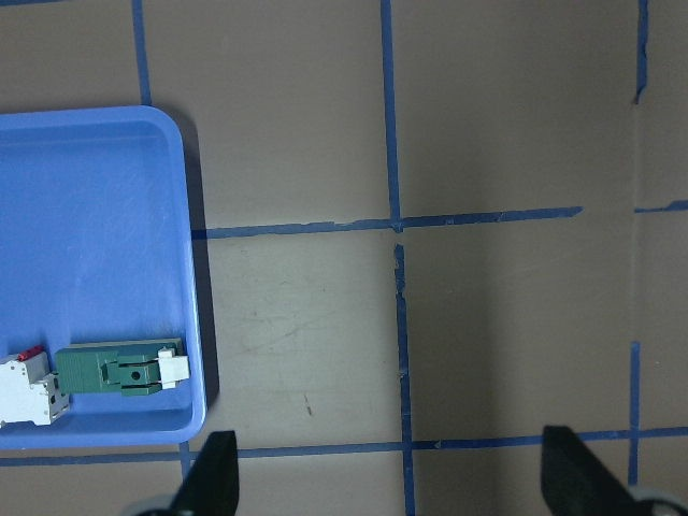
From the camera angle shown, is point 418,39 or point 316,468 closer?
point 418,39

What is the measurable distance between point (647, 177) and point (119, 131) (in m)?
0.505

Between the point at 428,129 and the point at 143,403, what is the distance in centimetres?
39.4

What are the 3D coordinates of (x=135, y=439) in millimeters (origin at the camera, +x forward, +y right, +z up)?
(488, -211, -175)

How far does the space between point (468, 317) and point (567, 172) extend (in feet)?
0.565

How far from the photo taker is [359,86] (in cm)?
47.4

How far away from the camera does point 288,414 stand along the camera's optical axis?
53.0 cm

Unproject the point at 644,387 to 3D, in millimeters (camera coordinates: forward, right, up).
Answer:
(530, 308, -135)

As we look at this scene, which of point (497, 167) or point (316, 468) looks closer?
point (497, 167)

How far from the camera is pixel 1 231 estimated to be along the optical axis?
486 mm

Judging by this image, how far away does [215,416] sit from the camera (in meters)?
0.527

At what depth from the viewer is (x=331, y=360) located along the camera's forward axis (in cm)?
51.9

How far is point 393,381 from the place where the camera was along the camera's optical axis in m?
0.523

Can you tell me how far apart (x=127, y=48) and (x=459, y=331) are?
42.2cm

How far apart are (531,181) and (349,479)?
0.365 metres

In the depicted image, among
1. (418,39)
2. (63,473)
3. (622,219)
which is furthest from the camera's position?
(63,473)

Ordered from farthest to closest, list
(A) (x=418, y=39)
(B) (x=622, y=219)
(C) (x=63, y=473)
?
1. (C) (x=63, y=473)
2. (B) (x=622, y=219)
3. (A) (x=418, y=39)

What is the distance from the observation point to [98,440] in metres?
0.489

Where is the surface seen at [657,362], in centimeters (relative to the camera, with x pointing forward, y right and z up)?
(52.5, 32.0, -10.8)

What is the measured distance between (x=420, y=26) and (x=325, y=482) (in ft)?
1.550

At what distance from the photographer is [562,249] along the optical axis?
502 millimetres

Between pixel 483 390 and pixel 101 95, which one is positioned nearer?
pixel 101 95

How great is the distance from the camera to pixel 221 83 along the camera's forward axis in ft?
1.554
